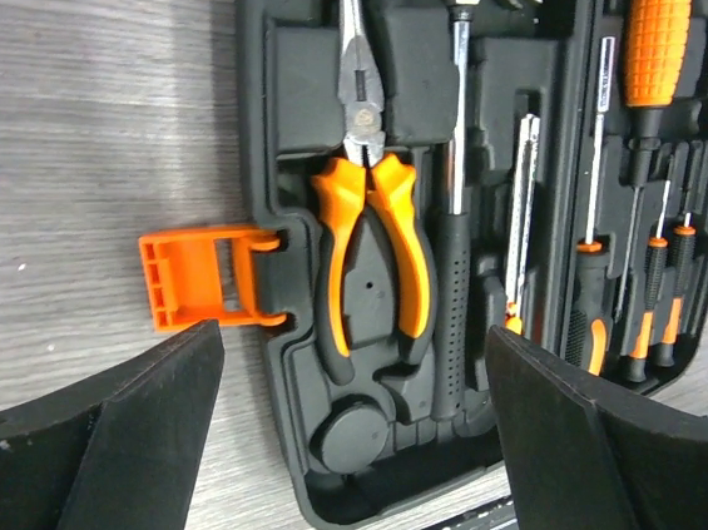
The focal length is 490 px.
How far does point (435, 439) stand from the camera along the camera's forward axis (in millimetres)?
263

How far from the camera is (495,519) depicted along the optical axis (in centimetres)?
32.4

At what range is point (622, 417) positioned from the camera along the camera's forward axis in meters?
0.07

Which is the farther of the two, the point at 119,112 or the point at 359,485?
the point at 359,485

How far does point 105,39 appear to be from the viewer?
15.8 centimetres

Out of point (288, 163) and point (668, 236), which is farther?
point (668, 236)

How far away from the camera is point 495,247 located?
23.4 centimetres

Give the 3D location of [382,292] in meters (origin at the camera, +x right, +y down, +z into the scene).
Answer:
(0.012, 0.012, 0.206)

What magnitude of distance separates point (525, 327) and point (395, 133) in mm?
125

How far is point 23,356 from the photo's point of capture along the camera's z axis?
0.17 m

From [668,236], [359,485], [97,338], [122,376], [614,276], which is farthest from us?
[668,236]

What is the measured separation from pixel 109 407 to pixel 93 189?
0.11 m

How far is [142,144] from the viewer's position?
0.559 feet

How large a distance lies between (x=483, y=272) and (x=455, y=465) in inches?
4.00

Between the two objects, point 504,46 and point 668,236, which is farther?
point 668,236

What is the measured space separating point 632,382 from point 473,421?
122 millimetres

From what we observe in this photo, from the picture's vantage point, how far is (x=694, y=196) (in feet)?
0.96

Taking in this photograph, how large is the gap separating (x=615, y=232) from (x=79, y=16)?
0.858ft

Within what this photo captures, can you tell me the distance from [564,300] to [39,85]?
0.24 meters

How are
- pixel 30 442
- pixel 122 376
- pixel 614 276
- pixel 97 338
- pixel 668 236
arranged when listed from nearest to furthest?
pixel 30 442, pixel 122 376, pixel 97 338, pixel 614 276, pixel 668 236

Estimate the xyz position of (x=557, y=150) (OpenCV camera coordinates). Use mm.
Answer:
(92, -51, 221)

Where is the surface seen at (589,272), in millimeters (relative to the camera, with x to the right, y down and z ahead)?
(124, 4, 257)

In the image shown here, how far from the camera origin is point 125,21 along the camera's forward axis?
15.9 cm
